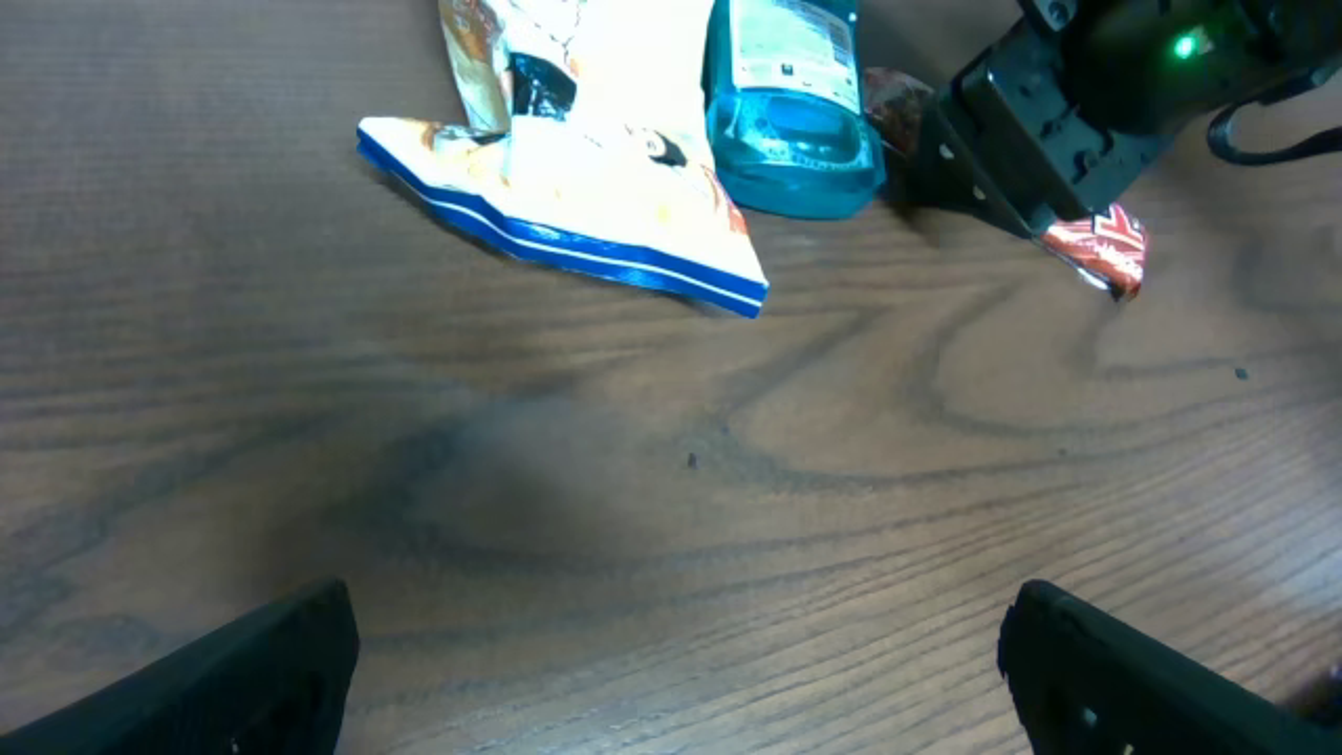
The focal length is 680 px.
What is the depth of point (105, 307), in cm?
20.1
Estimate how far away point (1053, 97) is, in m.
0.232
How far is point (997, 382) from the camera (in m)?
0.294
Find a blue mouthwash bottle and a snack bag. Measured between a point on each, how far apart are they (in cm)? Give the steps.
Blue mouthwash bottle: at (793, 139), depth ≈ 26.7 cm
Snack bag: at (575, 179), depth ≈ 21.8 cm
Gap in the image plane ≈ 8.4 cm
Depth gap = 26.7 - 21.8 = 4.9 cm
Distance = √(gap in the image plane² + depth gap²) = √(8.4² + 4.9²) = 9.7 cm
